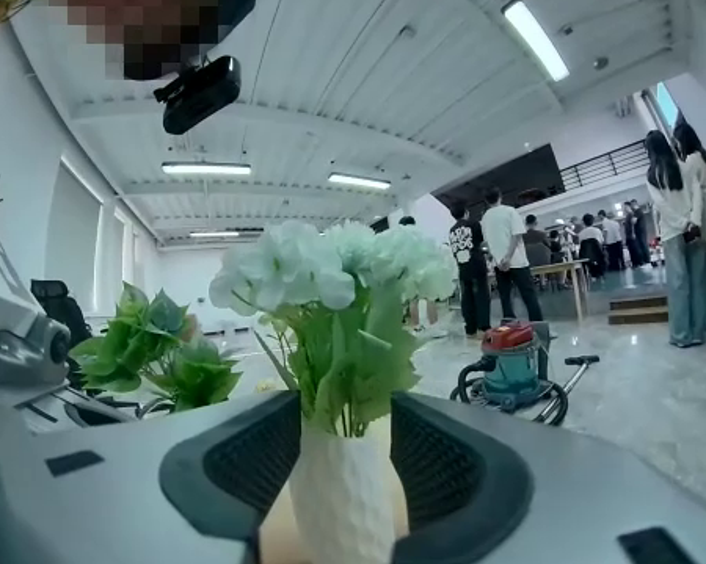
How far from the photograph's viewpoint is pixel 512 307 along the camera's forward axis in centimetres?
232.0

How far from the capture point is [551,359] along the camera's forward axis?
1.529m

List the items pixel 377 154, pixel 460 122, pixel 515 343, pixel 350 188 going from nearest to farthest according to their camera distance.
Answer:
pixel 515 343, pixel 460 122, pixel 377 154, pixel 350 188

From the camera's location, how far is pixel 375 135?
9.654ft

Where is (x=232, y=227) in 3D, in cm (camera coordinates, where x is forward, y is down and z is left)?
(519.7, -129.4, 286.3)

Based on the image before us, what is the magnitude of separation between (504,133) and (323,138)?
289.4cm

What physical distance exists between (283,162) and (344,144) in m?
1.018

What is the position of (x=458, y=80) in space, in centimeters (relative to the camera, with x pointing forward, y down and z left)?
(208.1, -227.6, -122.7)

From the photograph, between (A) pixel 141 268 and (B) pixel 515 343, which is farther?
(A) pixel 141 268

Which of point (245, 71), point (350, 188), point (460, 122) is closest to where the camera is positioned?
point (245, 71)

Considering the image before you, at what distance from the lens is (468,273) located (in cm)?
260.1

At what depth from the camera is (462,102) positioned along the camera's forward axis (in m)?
2.452

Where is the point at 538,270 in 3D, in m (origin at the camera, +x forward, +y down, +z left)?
(2.585, -0.139, -2.355)

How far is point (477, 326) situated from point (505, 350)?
68.69 inches

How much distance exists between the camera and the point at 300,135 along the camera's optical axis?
2879mm

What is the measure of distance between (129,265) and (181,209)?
1587 mm

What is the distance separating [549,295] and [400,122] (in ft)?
11.663

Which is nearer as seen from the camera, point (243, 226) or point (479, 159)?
point (479, 159)

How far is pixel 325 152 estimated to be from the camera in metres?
3.378

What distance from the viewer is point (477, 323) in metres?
2.654

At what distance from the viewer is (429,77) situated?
80.64 inches

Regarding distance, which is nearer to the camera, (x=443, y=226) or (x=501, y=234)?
(x=501, y=234)

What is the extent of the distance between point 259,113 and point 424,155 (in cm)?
254.1
